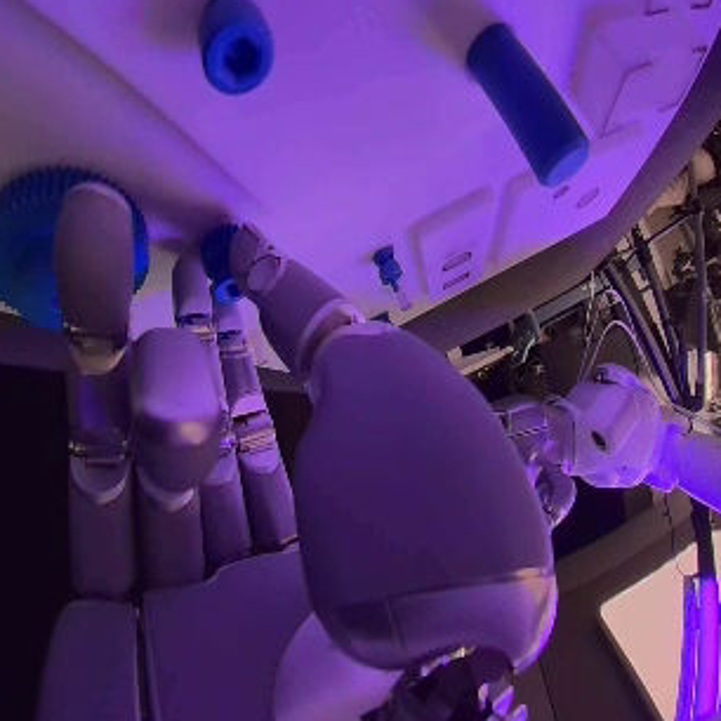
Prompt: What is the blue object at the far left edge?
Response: It is a round blue gear with teeth around its rim.

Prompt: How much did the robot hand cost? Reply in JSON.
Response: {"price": null, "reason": "The price can't be told from a photo."}

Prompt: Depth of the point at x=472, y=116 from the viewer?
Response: 4.3 inches

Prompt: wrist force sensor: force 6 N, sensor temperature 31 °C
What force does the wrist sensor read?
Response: 6 N

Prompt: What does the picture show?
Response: A robotic hand reaches toward blue parts on a pale surface under purple light, with another robot arm and cables in the background.

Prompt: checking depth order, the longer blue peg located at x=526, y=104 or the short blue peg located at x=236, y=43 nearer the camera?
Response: the short blue peg

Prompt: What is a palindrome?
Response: A palindrome is a word or phrase that reads the same forwards and backwards.

